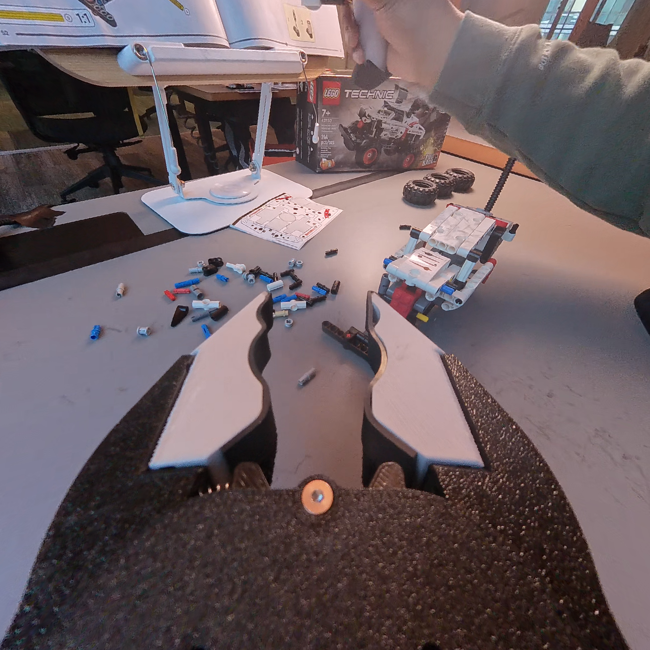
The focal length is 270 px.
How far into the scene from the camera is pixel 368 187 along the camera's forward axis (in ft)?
1.619

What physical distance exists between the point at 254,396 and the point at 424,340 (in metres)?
0.063

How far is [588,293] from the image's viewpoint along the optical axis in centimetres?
30.9

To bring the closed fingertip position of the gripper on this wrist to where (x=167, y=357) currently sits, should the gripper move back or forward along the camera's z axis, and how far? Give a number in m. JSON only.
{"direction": "forward", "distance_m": 0.066}

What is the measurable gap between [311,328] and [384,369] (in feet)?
0.537

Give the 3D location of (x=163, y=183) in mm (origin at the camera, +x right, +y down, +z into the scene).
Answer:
(-1168, -1024, 1971)

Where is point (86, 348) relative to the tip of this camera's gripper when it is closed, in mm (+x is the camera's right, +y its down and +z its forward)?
(-192, 34, 67)

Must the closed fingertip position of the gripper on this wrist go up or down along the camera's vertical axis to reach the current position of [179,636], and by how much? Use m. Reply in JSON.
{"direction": "down", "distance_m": 0.057}

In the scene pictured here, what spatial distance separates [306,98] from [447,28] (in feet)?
0.971

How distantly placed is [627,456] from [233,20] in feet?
1.688

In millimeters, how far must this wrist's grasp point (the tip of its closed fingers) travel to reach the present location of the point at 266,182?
407

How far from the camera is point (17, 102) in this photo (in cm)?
145.1

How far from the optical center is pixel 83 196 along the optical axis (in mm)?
1903

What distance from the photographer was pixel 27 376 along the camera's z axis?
0.199 meters

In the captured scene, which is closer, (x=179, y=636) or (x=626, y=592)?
(x=179, y=636)

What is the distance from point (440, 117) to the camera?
51.3 cm

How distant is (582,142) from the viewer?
23.4 cm

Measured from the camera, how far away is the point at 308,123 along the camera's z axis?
19.29 inches

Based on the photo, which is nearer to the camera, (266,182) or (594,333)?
(594,333)

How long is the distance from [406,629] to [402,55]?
1.310 feet

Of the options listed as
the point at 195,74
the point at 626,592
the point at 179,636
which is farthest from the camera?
the point at 195,74

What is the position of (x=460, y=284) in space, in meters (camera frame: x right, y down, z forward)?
(0.104, -0.031, 0.209)

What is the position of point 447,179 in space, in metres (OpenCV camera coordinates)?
(0.209, -0.248, 0.466)

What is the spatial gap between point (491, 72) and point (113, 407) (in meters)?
0.408

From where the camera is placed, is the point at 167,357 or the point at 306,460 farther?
the point at 167,357

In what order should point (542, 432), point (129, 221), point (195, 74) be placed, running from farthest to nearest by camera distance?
1. point (129, 221)
2. point (195, 74)
3. point (542, 432)

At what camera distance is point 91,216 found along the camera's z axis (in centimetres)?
36.6
